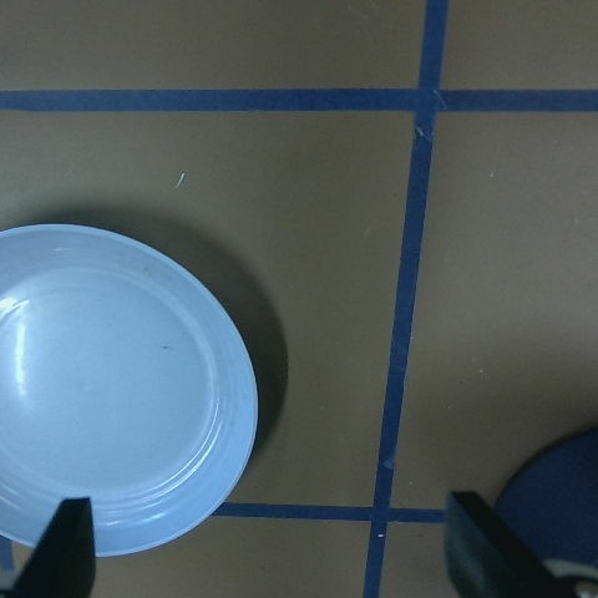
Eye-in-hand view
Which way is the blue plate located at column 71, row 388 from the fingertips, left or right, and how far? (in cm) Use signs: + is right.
-10.0
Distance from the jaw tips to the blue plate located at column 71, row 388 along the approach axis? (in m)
0.173
